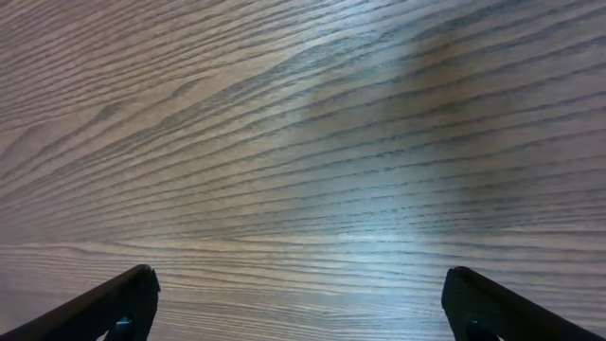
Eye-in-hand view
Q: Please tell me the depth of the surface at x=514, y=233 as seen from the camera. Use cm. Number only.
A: 17.1
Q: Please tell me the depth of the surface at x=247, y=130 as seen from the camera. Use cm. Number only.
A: 19.7
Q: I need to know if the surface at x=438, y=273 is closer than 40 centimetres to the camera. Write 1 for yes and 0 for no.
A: 1
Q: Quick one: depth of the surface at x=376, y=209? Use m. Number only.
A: 0.192
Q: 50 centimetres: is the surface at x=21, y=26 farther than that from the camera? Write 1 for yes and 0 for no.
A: 0
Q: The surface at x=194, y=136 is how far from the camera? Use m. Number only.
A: 0.212
